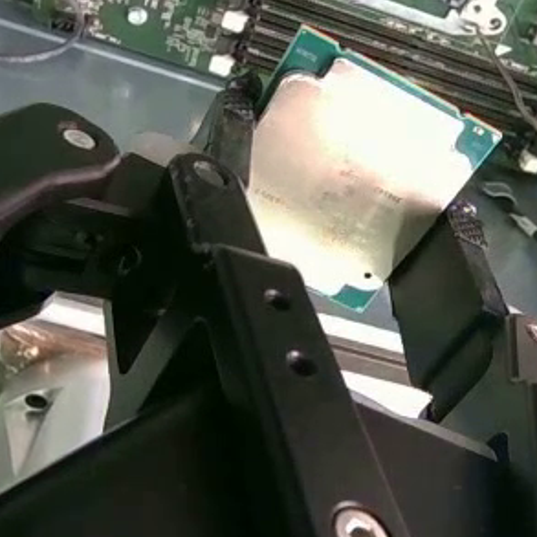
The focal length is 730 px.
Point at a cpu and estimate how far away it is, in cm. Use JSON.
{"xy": [358, 180], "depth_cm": 14.9}
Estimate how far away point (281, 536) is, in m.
0.062
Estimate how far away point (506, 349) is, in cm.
11.6
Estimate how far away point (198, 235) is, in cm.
9.7
